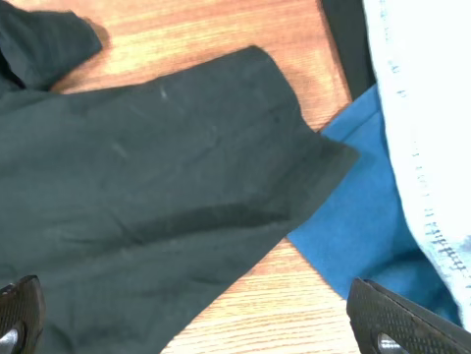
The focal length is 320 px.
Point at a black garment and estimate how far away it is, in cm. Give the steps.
Pixel: (349, 23)
Edges: (337, 50), (367, 40)
Size in pixels = √((367 − 337)² + (50 − 40)²) = 32 px
True size ≈ 2.7 cm
Distance = focal length × true size / size in pixels = 320 × 2.7 / 32 = 27.0 cm
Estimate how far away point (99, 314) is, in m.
0.273
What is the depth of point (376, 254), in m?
0.260
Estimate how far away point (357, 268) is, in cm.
26.0
